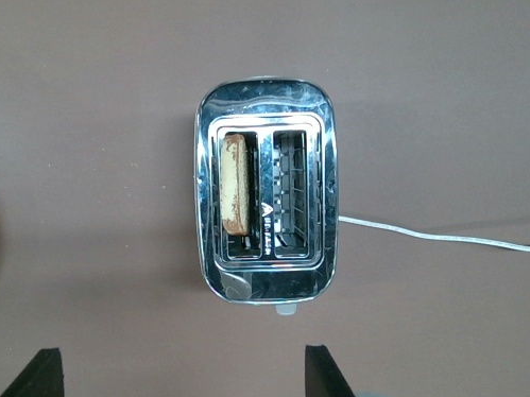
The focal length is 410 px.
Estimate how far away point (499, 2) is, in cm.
58.8
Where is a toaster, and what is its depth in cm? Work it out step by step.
Pixel: (267, 213)
Edges: (266, 78), (266, 304)
Size in the image = 304 - 78 = 226 px
Physical size ≈ 24.8 cm
Depth = focal length * physical size / size in the image = 410 * 24.8 / 226 = 45.0 cm
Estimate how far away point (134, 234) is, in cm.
64.2
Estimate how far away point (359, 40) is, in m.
0.601
